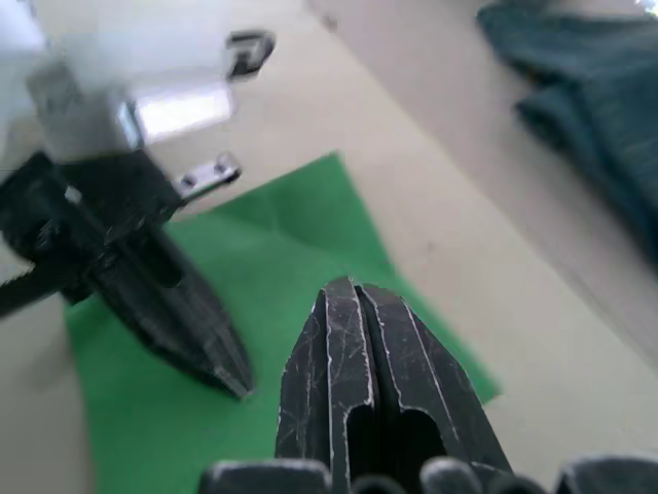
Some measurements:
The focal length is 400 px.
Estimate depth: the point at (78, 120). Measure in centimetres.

About 11.5 centimetres from the camera.

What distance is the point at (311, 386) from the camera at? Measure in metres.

The point at (311, 386) sits about 0.062 metres away.

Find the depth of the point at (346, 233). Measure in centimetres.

21.9 centimetres from the camera.

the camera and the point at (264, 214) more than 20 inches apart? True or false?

False.

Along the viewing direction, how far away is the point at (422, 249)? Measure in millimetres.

Maybe 225 millimetres.

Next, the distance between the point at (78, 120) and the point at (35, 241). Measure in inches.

Straight line: 1.9 inches.

